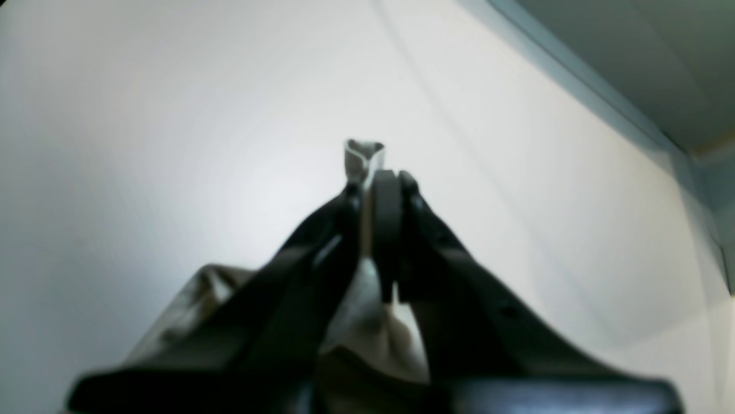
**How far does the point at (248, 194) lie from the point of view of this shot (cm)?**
roughly 20.4 cm

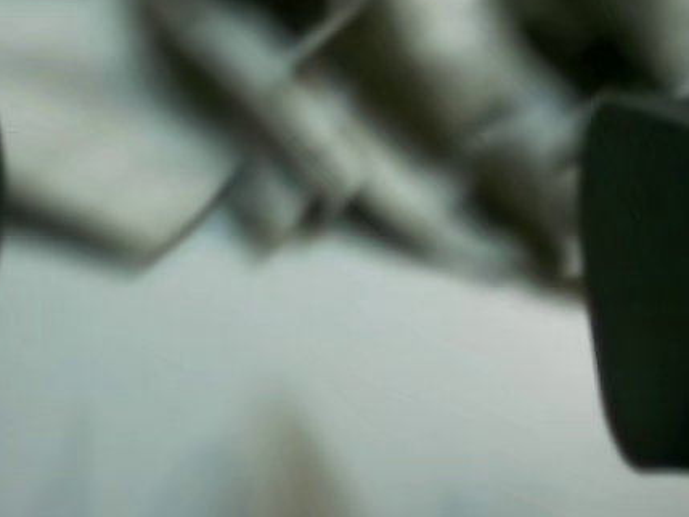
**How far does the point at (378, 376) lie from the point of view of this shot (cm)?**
roughly 20.8 cm

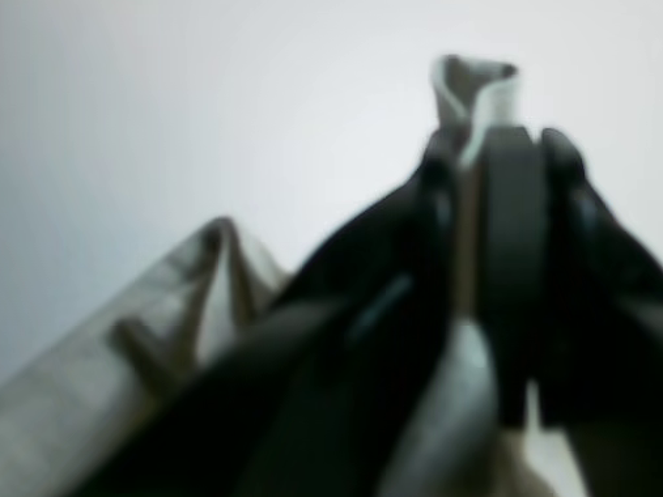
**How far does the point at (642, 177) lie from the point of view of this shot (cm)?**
roughly 22.8 cm

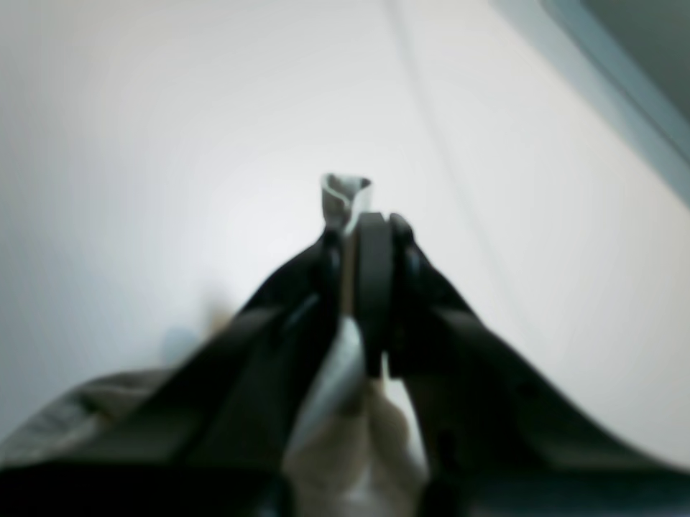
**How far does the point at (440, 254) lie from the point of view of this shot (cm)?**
roughly 26.7 cm

